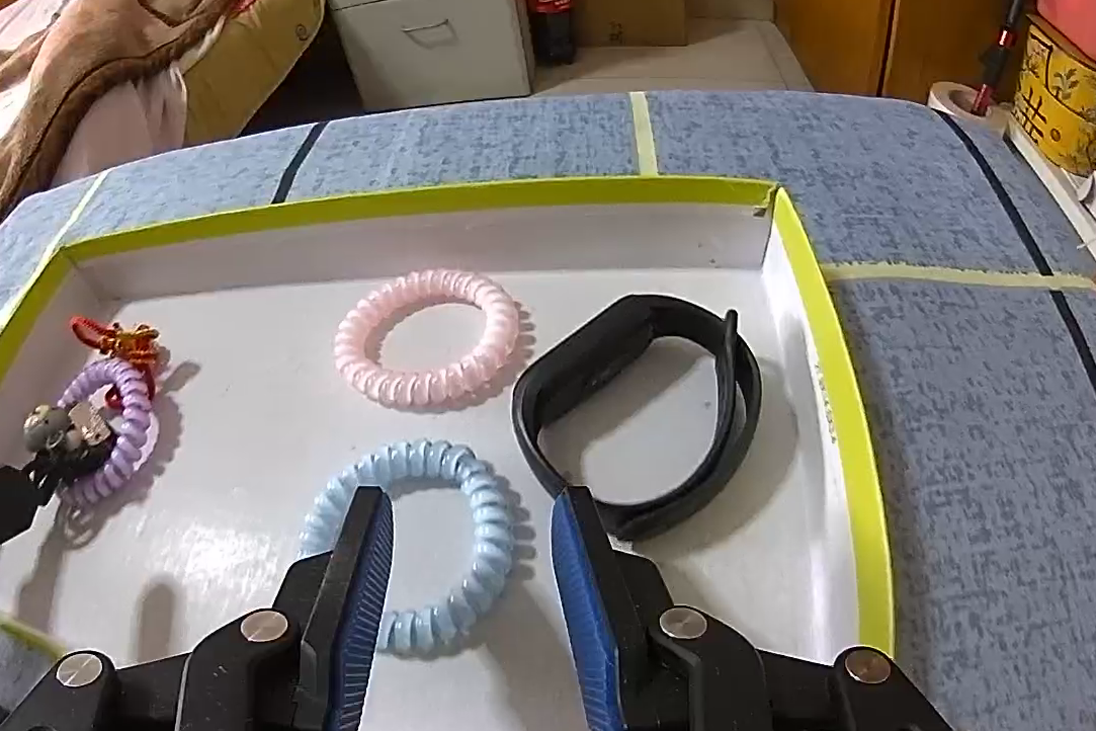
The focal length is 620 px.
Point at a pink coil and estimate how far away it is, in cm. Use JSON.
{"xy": [440, 386], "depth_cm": 16.9}
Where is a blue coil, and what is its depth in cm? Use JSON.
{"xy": [429, 628], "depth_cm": 12.7}
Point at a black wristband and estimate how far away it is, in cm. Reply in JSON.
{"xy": [598, 349], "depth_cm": 15.3}
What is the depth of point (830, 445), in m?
0.12
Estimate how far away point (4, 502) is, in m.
0.12
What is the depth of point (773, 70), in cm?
119.0
